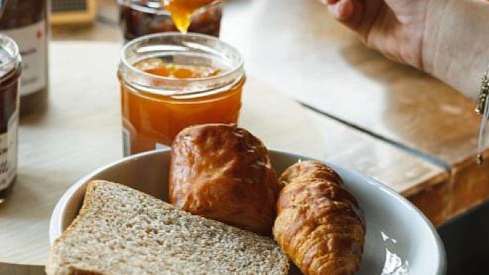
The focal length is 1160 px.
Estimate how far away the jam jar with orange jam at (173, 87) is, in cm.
70.6
